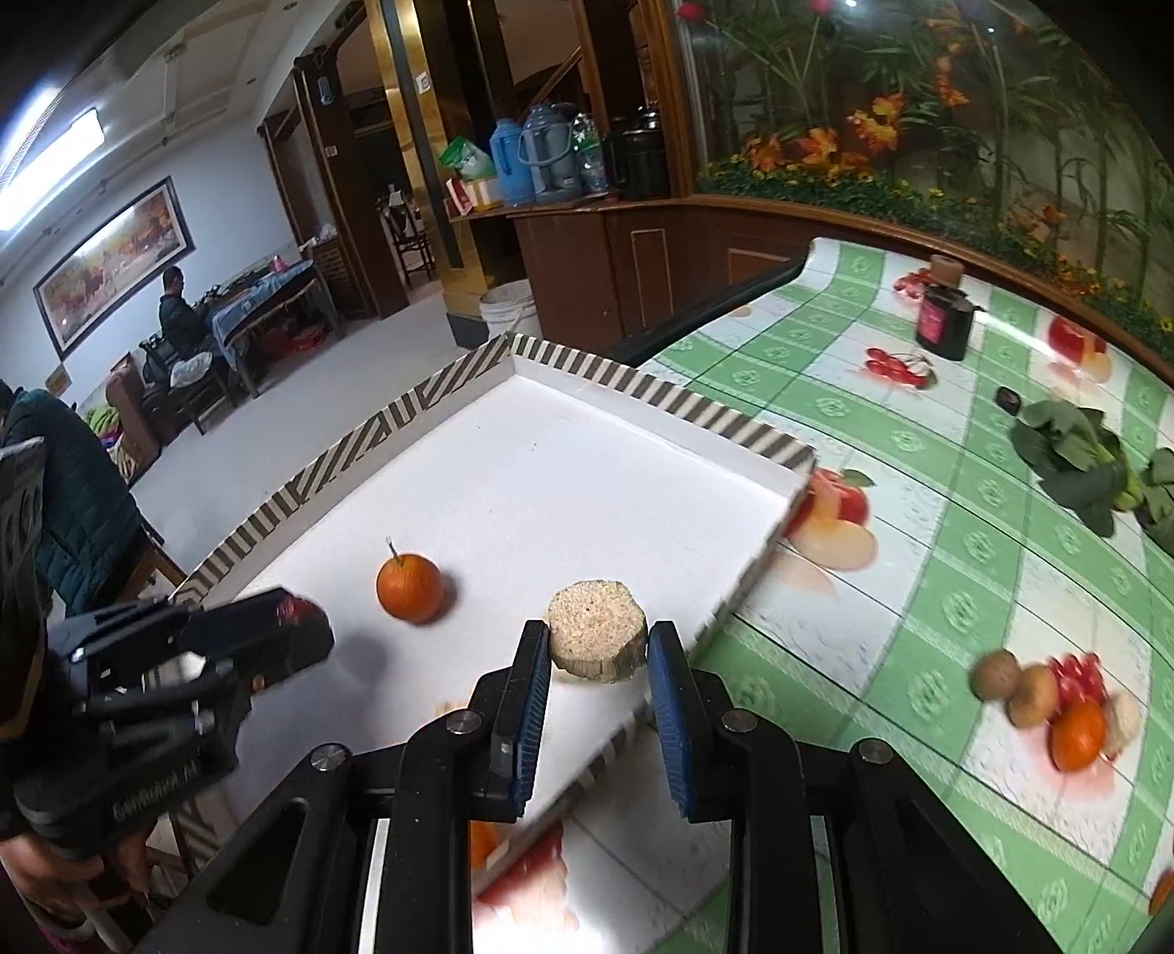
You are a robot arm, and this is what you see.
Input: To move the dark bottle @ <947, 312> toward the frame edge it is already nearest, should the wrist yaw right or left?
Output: Left.
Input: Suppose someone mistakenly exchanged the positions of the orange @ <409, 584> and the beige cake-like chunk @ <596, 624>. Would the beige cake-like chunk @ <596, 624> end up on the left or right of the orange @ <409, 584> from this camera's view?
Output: Left.
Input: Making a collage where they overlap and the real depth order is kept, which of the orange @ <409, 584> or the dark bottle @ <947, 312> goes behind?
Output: The dark bottle.
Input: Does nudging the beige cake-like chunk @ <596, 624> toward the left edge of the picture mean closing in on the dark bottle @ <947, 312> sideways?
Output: No.
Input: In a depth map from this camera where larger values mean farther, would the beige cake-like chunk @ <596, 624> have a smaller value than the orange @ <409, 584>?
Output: Yes.
